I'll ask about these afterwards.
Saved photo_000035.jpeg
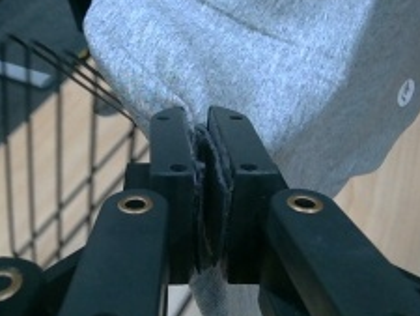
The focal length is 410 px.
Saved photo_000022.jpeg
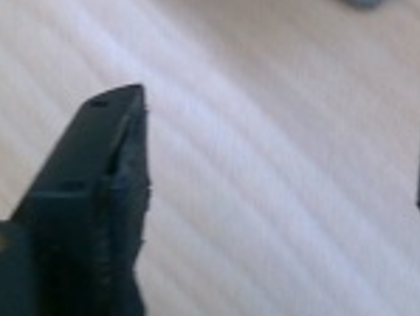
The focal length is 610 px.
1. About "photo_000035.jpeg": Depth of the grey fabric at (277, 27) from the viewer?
Approximately 6.6 in.
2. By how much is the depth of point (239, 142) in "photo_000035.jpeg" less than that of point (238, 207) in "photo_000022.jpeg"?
3.7 in.
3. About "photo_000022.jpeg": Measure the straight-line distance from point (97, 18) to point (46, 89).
Approximately 1.2 in.
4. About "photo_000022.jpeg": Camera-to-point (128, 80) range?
Approximately 7.8 in.
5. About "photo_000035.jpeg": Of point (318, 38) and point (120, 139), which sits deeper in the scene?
Point (120, 139).
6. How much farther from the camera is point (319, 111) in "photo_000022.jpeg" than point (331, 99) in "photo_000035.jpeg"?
1.4 in.
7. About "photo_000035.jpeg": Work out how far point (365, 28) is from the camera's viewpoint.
Approximately 6.9 in.
